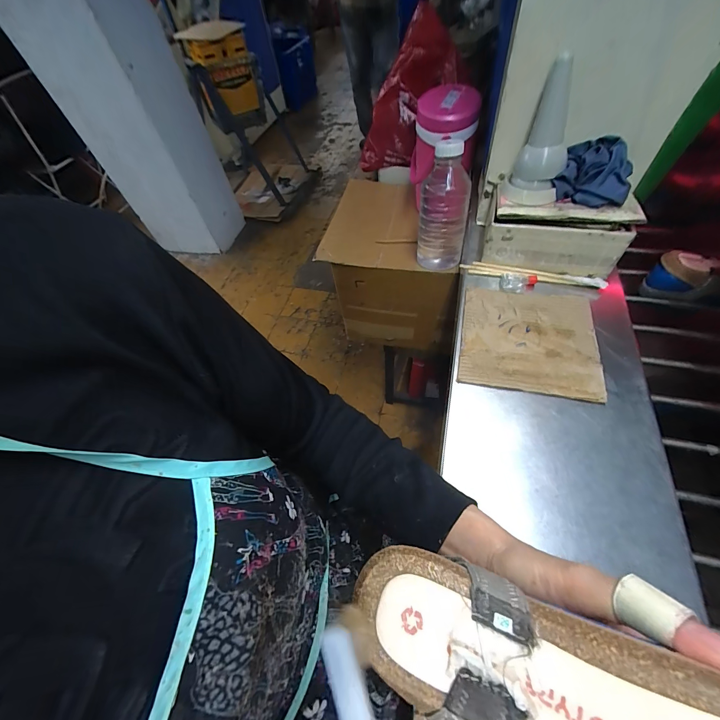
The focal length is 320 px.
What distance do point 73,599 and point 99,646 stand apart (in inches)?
0.79

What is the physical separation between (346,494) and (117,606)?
18.7 centimetres

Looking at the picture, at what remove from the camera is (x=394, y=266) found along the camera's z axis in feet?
2.376

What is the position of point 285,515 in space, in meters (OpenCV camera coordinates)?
(-0.046, 0.097, 0.202)

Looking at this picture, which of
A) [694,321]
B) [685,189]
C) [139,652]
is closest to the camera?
[139,652]

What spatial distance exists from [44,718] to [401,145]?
102.8cm

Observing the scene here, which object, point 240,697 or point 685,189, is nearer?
point 240,697

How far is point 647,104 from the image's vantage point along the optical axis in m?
0.456

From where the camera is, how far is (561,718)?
12.2cm

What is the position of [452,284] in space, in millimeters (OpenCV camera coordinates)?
(201, -164, 701)

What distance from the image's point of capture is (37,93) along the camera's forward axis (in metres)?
1.449

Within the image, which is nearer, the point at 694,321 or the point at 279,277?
the point at 694,321

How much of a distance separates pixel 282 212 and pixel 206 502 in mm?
2284

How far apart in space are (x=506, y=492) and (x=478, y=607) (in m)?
0.230

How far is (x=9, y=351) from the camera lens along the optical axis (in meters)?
0.109

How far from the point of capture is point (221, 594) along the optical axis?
0.492 ft

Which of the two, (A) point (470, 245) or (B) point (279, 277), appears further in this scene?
(B) point (279, 277)

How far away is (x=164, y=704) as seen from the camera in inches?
5.08

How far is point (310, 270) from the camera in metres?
1.773

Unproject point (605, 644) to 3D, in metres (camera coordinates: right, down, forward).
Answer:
(0.098, 0.113, 0.129)

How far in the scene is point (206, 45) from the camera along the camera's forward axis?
1441mm

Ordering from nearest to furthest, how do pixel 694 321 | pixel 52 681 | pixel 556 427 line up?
pixel 52 681
pixel 556 427
pixel 694 321

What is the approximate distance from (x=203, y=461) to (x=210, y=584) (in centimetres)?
5.4
